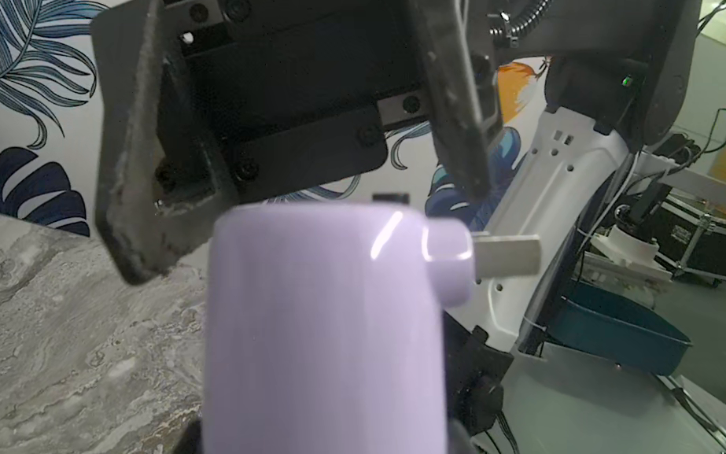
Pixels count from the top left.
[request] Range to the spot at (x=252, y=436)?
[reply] 7.0 centimeters.
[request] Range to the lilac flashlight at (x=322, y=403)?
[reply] 6.9 centimeters.
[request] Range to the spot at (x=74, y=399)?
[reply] 44.5 centimeters.
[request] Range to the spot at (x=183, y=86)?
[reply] 14.7 centimeters.
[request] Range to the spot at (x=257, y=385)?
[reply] 7.0 centimeters.
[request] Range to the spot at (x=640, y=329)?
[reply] 84.8 centimeters.
